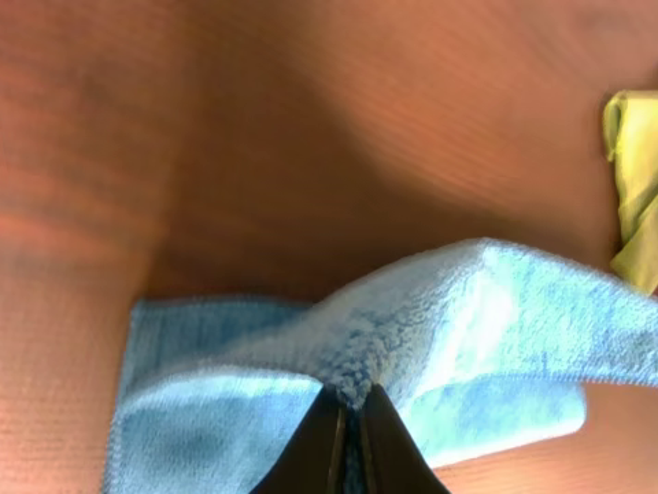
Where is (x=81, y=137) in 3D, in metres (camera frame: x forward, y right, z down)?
(0.170, -0.093, -0.041)

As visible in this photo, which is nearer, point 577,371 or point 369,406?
point 369,406

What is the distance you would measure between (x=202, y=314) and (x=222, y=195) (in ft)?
0.17

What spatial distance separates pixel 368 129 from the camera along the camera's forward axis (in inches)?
9.30

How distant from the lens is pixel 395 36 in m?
0.24

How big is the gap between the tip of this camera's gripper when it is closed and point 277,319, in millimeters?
120

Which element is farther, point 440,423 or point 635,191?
point 635,191

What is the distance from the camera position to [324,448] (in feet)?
0.21

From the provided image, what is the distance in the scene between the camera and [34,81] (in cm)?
16.2

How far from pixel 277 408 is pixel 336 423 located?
0.13 metres

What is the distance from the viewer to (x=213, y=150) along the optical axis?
195 mm

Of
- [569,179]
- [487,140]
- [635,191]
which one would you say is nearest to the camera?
[487,140]

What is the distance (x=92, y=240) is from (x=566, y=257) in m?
0.32

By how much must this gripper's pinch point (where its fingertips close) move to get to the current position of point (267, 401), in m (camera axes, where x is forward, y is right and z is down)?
(0.098, -0.029, 0.033)

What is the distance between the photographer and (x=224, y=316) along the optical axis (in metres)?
0.20

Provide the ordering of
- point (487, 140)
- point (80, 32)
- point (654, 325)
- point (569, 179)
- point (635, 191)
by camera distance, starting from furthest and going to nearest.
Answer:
1. point (635, 191)
2. point (569, 179)
3. point (487, 140)
4. point (654, 325)
5. point (80, 32)

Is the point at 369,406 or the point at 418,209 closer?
the point at 369,406

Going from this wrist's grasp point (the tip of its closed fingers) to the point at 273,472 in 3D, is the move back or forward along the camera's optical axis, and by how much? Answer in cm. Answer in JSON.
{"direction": "back", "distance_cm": 3.6}

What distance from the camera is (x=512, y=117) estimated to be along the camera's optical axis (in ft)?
0.97

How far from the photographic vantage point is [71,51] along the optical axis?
0.549 feet

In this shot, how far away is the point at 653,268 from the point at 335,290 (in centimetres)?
32.8

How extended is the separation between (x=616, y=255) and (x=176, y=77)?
0.37 m

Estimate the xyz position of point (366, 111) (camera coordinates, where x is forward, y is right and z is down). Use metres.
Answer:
(0.235, 0.020, -0.071)

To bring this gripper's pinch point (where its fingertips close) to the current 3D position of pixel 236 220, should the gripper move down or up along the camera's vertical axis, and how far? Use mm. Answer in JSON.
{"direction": "up", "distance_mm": 46}

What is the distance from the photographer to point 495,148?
0.29 metres

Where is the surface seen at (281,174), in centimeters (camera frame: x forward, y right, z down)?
(21.2, -2.2, -3.4)

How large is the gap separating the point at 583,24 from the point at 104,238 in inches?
14.49
